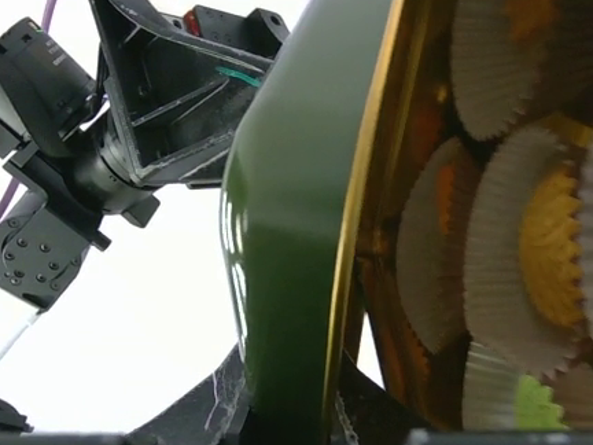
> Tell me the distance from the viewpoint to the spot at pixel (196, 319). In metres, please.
0.804
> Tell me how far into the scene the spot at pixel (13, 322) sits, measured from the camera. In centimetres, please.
36.2
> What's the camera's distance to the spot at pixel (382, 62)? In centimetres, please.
8.2
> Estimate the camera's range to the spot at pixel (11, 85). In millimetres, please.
300
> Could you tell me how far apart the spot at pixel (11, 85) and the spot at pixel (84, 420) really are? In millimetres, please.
674
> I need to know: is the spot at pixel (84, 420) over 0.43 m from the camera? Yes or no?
yes
